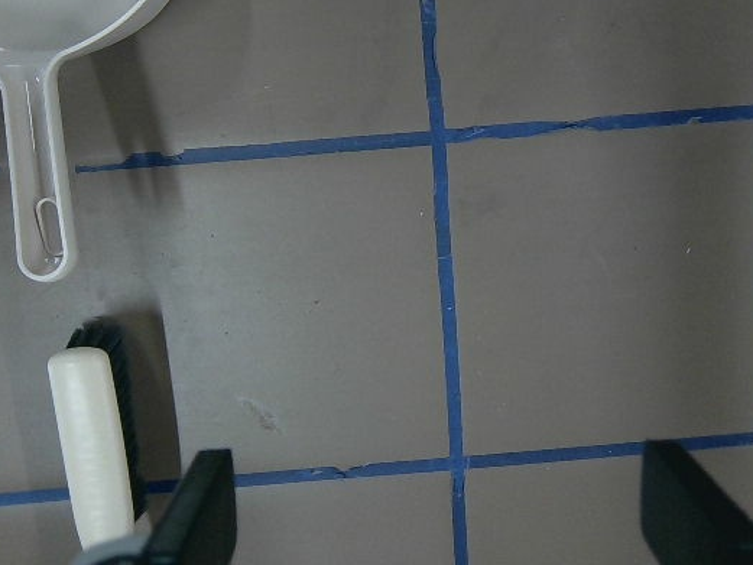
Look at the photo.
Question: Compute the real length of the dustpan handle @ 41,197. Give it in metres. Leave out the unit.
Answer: 0.126

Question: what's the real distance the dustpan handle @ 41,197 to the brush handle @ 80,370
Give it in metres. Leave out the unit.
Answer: 0.113

